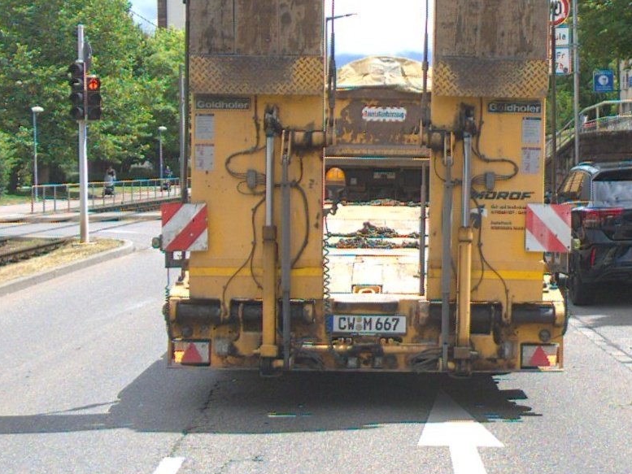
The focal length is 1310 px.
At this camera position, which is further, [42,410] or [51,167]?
[51,167]

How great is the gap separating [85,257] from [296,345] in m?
14.9

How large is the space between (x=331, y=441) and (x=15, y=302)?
25.6 ft

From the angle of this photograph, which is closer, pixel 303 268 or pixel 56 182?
pixel 303 268

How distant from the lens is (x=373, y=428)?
7.81 m

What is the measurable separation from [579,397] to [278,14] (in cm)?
319

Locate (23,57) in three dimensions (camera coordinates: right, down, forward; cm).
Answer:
(-1389, -817, 6306)

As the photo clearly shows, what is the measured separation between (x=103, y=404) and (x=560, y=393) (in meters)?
2.94

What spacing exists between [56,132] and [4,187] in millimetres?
11132

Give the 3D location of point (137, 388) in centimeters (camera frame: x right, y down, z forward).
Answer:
(-124, 100, 934)

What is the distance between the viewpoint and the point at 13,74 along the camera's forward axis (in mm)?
64117

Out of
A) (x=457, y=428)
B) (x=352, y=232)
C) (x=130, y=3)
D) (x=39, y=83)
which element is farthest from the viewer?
(x=130, y=3)

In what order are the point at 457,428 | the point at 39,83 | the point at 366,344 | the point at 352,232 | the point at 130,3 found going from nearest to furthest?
the point at 457,428 < the point at 366,344 < the point at 352,232 < the point at 39,83 < the point at 130,3

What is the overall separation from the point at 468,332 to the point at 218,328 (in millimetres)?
1616

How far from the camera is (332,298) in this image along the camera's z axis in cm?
834

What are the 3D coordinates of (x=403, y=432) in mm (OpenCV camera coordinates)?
(518, 1105, 7863)

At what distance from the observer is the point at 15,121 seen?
64.2 m

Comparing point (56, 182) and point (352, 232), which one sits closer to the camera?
point (352, 232)

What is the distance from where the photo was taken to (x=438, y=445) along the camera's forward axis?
24.7 ft

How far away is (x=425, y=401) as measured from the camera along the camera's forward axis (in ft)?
28.9

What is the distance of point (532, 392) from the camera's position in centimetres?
902

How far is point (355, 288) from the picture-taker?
859 cm

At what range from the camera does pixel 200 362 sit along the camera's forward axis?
8511 mm
